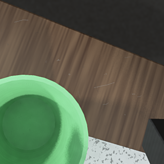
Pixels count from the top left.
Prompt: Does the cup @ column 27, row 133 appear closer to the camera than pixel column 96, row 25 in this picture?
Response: yes

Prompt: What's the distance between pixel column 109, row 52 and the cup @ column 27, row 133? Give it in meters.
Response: roughly 0.124 m

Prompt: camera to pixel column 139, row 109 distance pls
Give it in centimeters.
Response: roughly 23.3 cm

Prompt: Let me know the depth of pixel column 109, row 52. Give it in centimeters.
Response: roughly 23.0 cm

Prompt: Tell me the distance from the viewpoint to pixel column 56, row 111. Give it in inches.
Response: roughly 7.6 in

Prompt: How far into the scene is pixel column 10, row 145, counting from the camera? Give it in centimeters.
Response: roughly 19.2 cm

